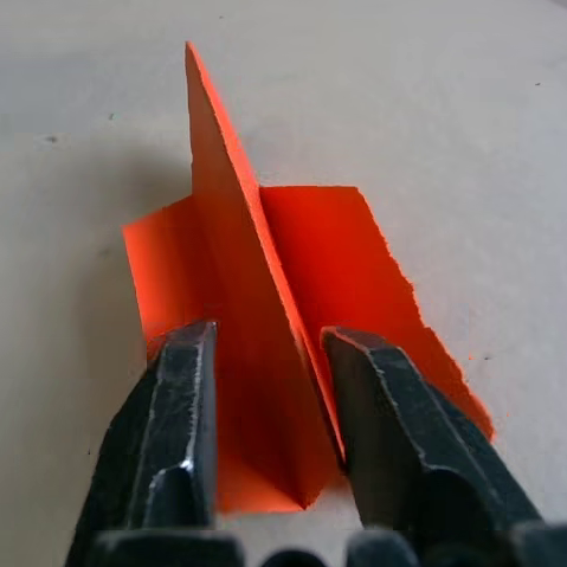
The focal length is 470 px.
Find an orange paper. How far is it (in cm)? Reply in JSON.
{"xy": [282, 287], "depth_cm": 10.3}
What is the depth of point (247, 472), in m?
0.100
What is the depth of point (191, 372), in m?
0.073
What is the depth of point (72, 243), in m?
0.159
